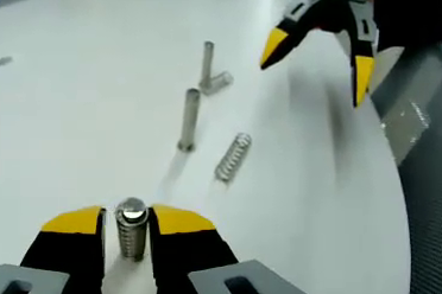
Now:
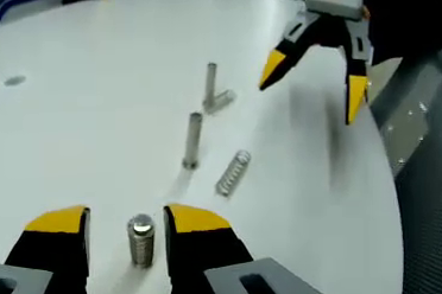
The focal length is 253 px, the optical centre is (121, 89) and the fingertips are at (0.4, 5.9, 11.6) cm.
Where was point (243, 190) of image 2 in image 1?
[244, 176]
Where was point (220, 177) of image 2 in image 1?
[219, 161]
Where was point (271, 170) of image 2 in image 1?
[272, 155]
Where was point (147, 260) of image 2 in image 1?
[139, 252]
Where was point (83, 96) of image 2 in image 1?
[73, 77]
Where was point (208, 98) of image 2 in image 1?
[204, 80]
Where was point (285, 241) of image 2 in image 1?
[289, 232]
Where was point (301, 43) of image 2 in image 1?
[303, 23]
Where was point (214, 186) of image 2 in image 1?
[213, 171]
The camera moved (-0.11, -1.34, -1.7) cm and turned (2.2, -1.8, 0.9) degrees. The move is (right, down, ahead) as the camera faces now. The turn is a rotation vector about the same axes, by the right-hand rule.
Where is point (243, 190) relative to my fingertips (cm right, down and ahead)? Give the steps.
Match in image 1: (244, 176)
Lens distortion: too large to triangulate
Depth ≈ 19.4 cm
Right of the camera ≈ 11.0 cm
Down from the camera ≈ 9.1 cm
Offset = (right, down, depth) - fingertips = (11.0, 9.1, 19.4) - (0.4, 5.9, 11.6) = (10.6, 3.2, 7.8) cm
Between the fingers? no
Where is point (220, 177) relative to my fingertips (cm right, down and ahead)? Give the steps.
Match in image 1: (219, 161)
Lens distortion: too large to triangulate
Depth ≈ 21.3 cm
Right of the camera ≈ 9.3 cm
Down from the camera ≈ 8.2 cm
Offset = (right, down, depth) - fingertips = (9.3, 8.2, 21.3) - (0.4, 5.9, 11.6) = (8.9, 2.3, 9.7) cm
Between the fingers? no
